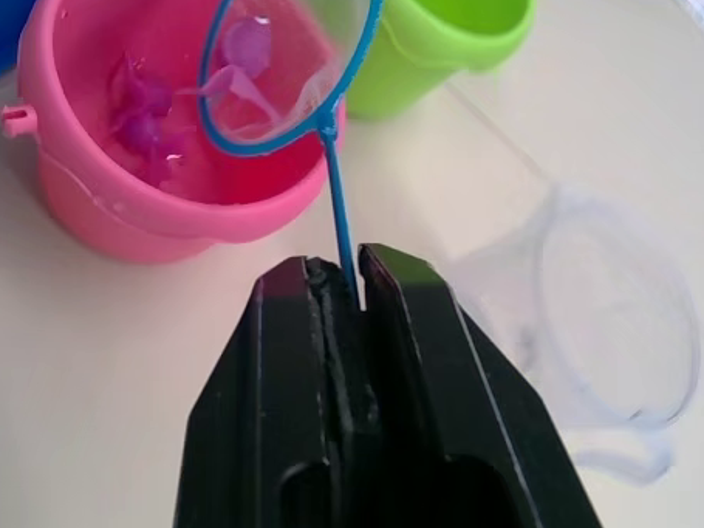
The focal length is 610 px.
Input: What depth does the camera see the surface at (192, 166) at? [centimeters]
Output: 27.9
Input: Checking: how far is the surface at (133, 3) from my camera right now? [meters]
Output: 0.227
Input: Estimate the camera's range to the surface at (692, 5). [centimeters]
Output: 63.2
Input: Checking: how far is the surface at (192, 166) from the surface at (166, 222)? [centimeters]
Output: 8.7
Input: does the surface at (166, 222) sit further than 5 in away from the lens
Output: yes
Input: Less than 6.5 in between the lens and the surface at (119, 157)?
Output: no
